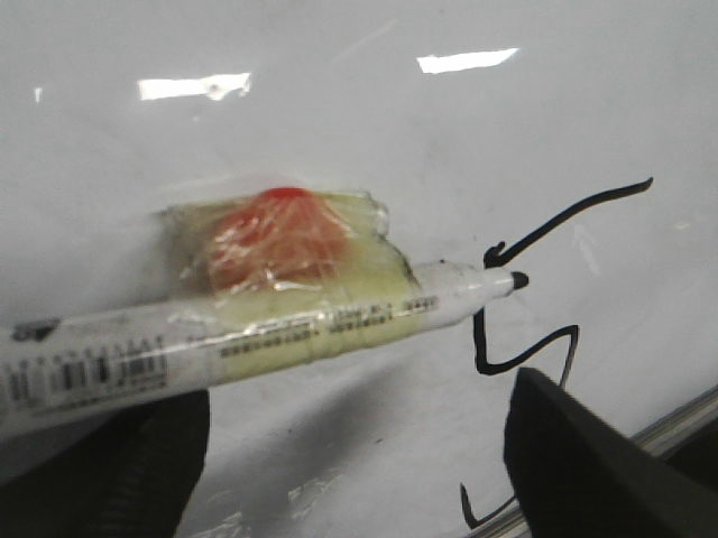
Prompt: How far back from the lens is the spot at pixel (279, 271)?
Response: Maybe 101 millimetres.

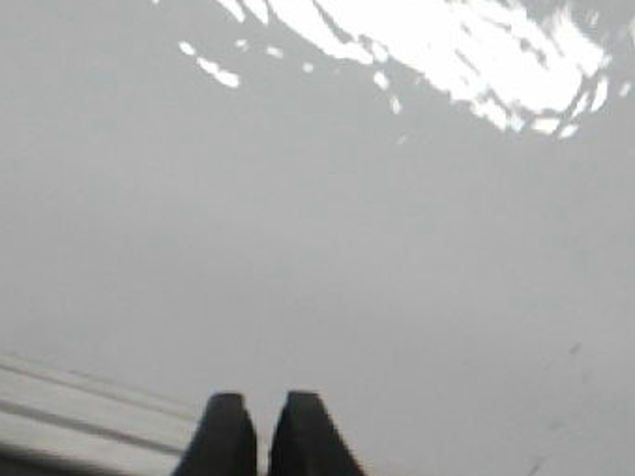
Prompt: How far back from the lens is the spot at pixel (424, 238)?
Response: Maybe 242 millimetres.

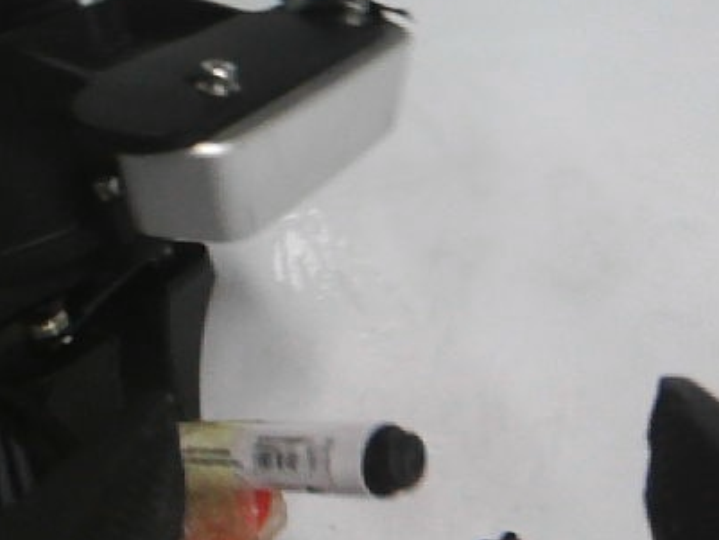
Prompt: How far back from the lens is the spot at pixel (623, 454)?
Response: Maybe 295 millimetres.

